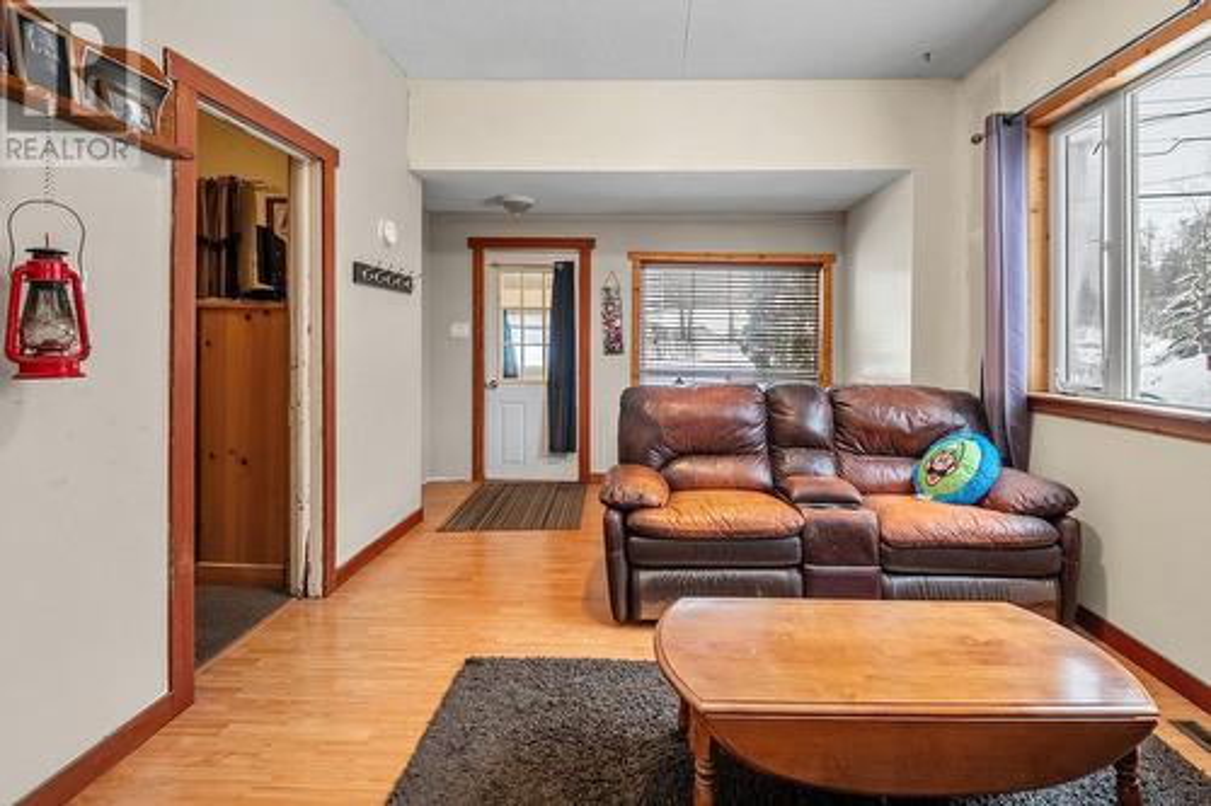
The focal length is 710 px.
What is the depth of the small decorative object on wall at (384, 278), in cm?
392.5
